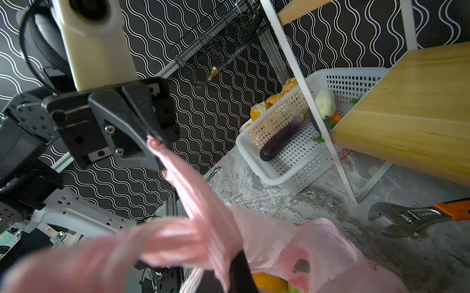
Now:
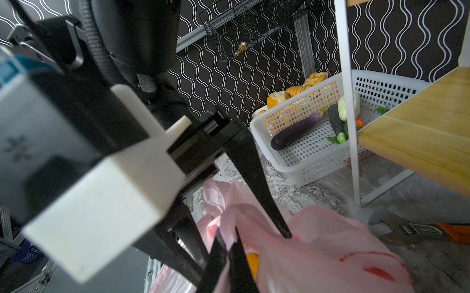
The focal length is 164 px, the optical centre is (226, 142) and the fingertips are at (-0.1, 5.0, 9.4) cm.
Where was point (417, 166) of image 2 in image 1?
[392, 155]
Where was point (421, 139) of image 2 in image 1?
[389, 127]
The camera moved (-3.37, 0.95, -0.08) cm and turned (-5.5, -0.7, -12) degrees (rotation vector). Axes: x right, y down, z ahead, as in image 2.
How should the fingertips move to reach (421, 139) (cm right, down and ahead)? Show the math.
Same point in image 1: (389, 127)
Lens distortion: small
Corrected for the turn = (389, 127) rotated by (5.5, 0.7, 12) degrees = (395, 146)
Parallax in x = 395 - 421 = -26 px
Pixels from centre = 395 - 226 = 169 px
Depth = (focal length × move right - pixels from centre × move ahead) / parallax = (164 × (-3.37) - 169 × (-0.08)) / (-26) = (-552.68 - (-13.52)) / (-26) = -539.16 / (-26) = 20.7 cm
Right of the camera = (x - centre x) × depth / focal length = (421 - 226) × 20.7 / 164 = 24.6 cm
Down from the camera = (y - centre y) × depth / focal length = (139 - 142) × 20.7 / 164 = -0.4 cm
Offset = (right, down, depth) - fingertips = (24.6, -0.4, 20.7) - (-0.1, 5.0, 9.4) = (24.7, -5.4, 11.3) cm
Between the fingers? no
